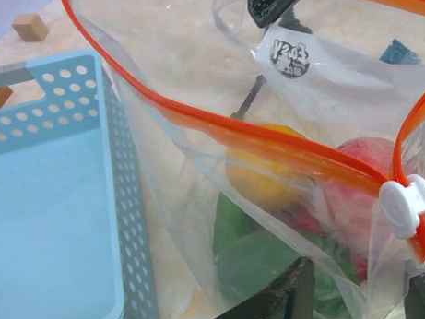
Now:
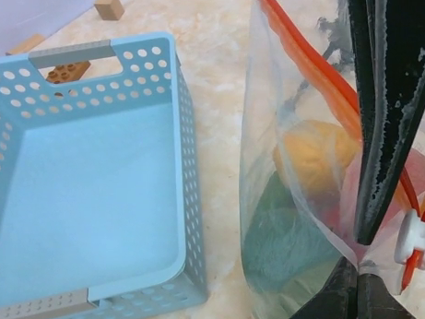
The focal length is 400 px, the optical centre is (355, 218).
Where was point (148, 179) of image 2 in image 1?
[86, 213]
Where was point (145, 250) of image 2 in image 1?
[86, 294]
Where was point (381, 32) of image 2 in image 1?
moved
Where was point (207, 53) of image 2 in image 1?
[145, 69]
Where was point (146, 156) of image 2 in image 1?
[82, 188]
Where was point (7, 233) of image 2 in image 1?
out of view
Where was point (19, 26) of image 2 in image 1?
out of view
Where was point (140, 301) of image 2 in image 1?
out of view
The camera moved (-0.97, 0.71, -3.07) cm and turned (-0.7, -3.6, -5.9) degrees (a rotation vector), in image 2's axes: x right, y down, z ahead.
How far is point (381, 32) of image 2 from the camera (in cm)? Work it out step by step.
Match in image 1: it moved, so can't triangulate
Depth by eye ≈ 7.6 cm
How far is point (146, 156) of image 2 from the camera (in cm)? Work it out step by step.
Match in image 1: (82, 188)
Lens distortion: too large to triangulate
Depth by eye ≈ 43.4 cm
